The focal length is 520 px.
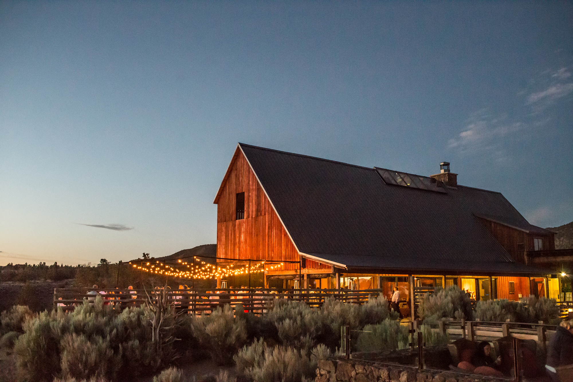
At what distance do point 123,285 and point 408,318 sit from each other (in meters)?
32.6

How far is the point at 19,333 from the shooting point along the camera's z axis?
19141 mm

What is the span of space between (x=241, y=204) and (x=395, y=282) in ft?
29.3

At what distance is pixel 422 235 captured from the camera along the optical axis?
28766mm

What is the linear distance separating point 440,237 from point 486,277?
3.29 metres

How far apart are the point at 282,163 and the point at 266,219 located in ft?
13.5

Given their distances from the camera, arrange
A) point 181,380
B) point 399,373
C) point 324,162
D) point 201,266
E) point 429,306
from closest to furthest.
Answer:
point 399,373, point 181,380, point 429,306, point 201,266, point 324,162

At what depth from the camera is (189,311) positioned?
17.6 meters

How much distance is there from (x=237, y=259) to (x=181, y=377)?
9298 mm

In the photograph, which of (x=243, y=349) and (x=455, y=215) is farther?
(x=455, y=215)

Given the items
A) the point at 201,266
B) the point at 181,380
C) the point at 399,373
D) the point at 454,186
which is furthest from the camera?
the point at 454,186

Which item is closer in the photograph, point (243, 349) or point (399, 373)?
point (399, 373)

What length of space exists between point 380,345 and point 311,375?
254cm

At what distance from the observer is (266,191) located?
25.1 m

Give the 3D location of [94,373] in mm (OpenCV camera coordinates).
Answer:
(-4543, 4336, 12414)

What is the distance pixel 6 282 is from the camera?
5459 centimetres

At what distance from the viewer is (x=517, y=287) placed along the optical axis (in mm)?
30484

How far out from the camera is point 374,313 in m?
17.3

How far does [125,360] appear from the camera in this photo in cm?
1334

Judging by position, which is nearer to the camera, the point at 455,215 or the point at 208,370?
the point at 208,370

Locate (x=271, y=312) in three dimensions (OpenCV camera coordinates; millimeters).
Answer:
(-484, 3919, 16844)

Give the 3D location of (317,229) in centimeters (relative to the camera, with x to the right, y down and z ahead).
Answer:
(143, 180, 2459)

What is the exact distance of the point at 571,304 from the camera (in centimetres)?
2394
